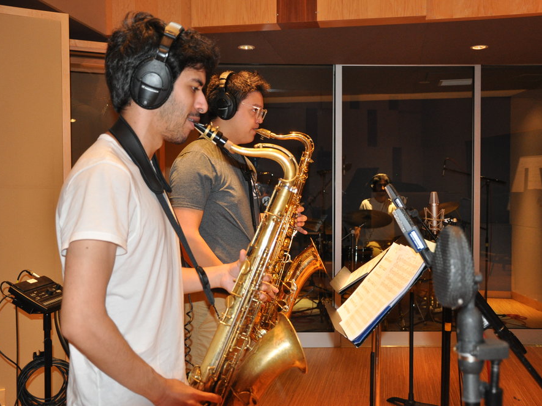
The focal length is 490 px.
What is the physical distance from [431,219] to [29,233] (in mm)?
2501

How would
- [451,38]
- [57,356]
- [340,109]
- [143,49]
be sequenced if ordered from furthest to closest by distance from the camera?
1. [340,109]
2. [451,38]
3. [57,356]
4. [143,49]

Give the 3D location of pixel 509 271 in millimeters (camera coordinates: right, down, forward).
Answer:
(2586, 741, 5326)

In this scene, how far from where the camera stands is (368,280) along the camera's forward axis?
218 centimetres

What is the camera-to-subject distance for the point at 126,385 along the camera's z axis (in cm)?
117

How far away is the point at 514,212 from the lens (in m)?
5.22

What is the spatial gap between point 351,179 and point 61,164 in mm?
2957

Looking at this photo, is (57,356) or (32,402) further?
(57,356)

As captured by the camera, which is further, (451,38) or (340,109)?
(340,109)

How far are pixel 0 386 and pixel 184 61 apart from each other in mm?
2745

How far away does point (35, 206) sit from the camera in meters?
3.20

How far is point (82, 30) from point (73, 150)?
36.8 inches

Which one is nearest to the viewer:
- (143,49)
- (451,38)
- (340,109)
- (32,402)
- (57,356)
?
(143,49)

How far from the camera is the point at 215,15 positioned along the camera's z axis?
366cm

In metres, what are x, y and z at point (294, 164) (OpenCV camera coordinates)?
(0.10, -0.17, 2.17)

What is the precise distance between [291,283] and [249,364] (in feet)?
3.83

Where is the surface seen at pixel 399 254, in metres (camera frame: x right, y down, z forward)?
(0.56, 0.22, 2.15)

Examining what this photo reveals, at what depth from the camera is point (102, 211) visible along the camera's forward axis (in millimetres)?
1097

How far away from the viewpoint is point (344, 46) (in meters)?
4.23

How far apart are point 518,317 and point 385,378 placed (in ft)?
6.37

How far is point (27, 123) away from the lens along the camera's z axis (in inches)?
124

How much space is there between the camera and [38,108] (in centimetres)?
317

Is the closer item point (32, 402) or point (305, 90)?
point (32, 402)
